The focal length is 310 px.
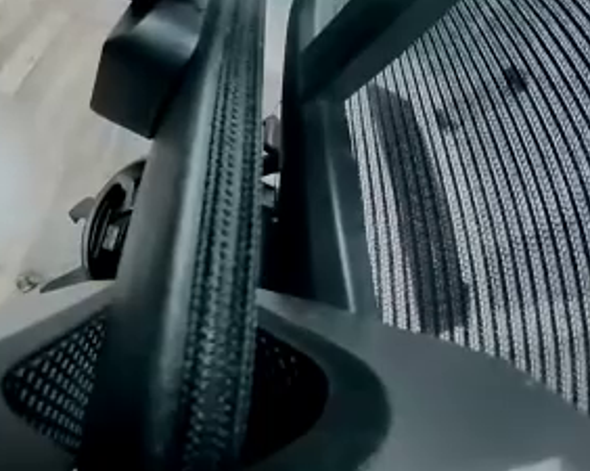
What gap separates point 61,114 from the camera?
0.832 metres

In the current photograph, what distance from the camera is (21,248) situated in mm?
715

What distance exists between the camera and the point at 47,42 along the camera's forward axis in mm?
800

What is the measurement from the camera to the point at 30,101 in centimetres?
75.1

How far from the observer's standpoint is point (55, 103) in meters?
0.817

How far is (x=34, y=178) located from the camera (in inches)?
29.73

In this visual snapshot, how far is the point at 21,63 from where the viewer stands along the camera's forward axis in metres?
0.726

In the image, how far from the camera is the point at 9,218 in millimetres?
691

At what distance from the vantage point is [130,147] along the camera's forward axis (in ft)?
3.298
